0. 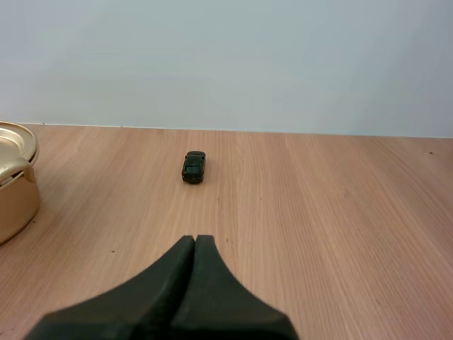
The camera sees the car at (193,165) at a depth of 35.9 cm.
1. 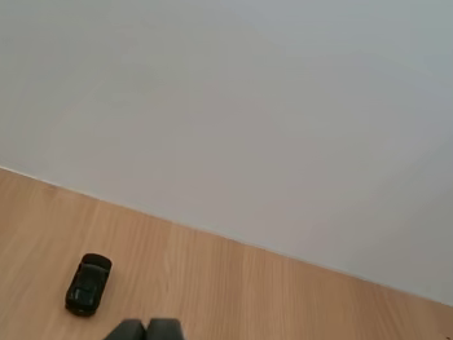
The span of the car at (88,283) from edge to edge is 2.7 cm.
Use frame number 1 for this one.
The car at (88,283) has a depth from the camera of 41.7 cm.
